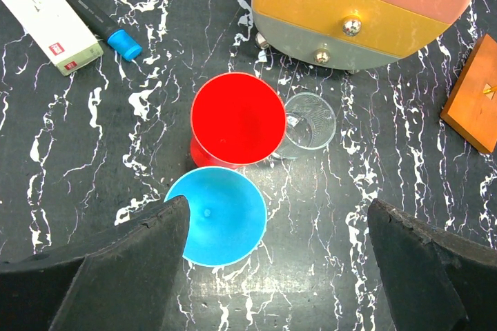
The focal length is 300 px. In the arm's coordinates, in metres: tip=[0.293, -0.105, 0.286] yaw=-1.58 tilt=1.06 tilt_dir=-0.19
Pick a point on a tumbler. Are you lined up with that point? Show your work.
Tumbler: at (308, 125)
Spot straight below the gripper: (225, 209)
Error right in the picture ≈ 0.113 m
Error up in the picture ≈ 0.116 m
Picture right, in the arm's axes = (cos(yaw), sin(yaw)) = (cos(-1.58), sin(-1.58)) = (-0.009, -1.000)
Picture up, in the arm's axes = (-sin(yaw), cos(yaw)) = (1.000, -0.009)
Move = error right · picture right + error up · picture up = 0.113 · (-0.009, -1.000) + 0.116 · (1.000, -0.009) = (0.115, -0.114) m
Target = tip + move = (0.293, -0.105) + (0.115, -0.114) = (0.408, -0.219) m
Length of the move = √(0.115² + (-0.114)²) = 0.162 m
Lined up (within 0.02 m)? 0.162 ≥ 0.02, so no
